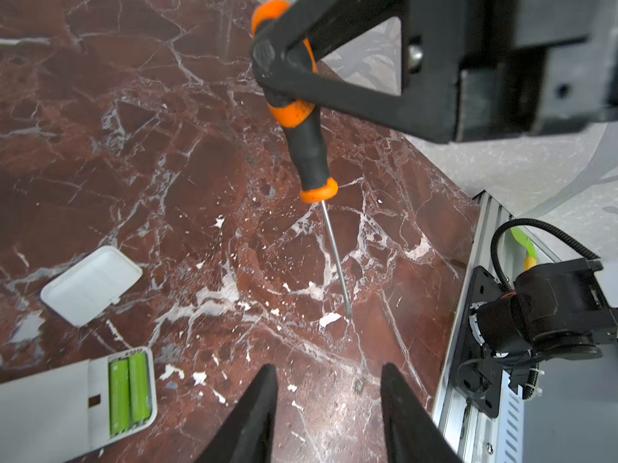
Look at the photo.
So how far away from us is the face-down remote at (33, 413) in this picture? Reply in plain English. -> From the lens, the face-down remote at (33, 413) is about 7.2 in away.
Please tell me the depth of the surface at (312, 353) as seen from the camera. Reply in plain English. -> Along the camera's viewing axis, the surface at (312, 353) is 10.5 in out.
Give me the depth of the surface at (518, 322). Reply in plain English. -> The surface at (518, 322) sits 11.6 in from the camera.
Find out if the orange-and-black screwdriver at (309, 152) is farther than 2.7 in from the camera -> yes
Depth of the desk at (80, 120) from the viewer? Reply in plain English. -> In this image, the depth of the desk at (80, 120) is roughly 11.6 in.
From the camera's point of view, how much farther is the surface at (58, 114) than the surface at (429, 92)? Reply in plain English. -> The surface at (58, 114) is farther from the camera than the surface at (429, 92) by 8.1 in.
